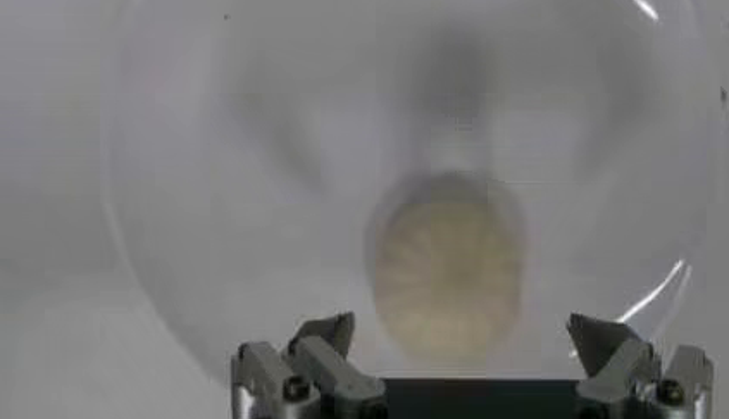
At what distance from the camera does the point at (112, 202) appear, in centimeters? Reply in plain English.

Seen from the camera, the point at (112, 202) lies at a depth of 28.7 cm.

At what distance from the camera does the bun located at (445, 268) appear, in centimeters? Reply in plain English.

Seen from the camera, the bun located at (445, 268) lies at a depth of 30.1 cm.

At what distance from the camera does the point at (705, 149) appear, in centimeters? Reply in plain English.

Seen from the camera, the point at (705, 149) lies at a depth of 28.6 cm.

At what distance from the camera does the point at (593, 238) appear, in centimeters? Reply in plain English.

Seen from the camera, the point at (593, 238) lies at a depth of 30.4 cm.

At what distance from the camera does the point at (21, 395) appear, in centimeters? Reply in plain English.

Seen from the camera, the point at (21, 395) lies at a depth of 31.0 cm.

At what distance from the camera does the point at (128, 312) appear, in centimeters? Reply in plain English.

Seen from the camera, the point at (128, 312) lies at a depth of 31.0 cm.

